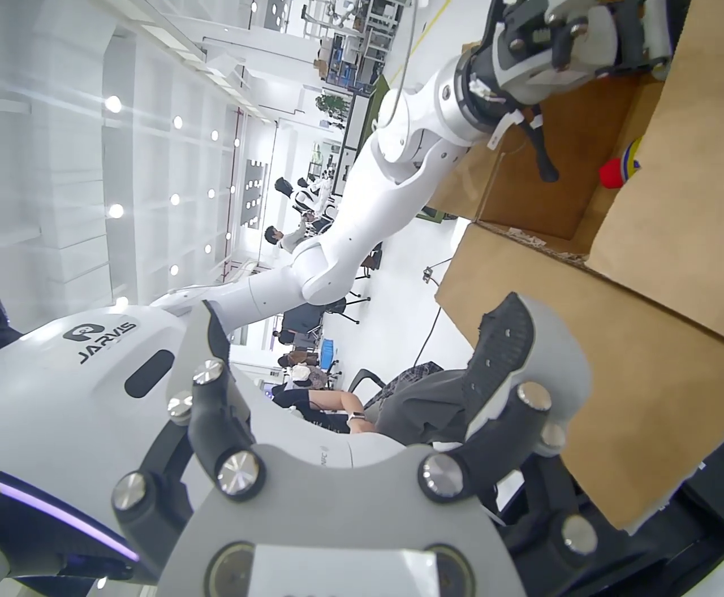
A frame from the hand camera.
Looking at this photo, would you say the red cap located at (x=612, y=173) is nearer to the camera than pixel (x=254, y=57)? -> Yes.
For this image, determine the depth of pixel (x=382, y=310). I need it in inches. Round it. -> 120 inches.
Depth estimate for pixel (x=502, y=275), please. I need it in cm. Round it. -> 27 centimetres.
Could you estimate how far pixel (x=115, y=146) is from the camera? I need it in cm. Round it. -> 393 centimetres.
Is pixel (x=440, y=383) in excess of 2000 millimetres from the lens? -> No.
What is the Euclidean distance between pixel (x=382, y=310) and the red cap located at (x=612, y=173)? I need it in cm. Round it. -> 279 centimetres.
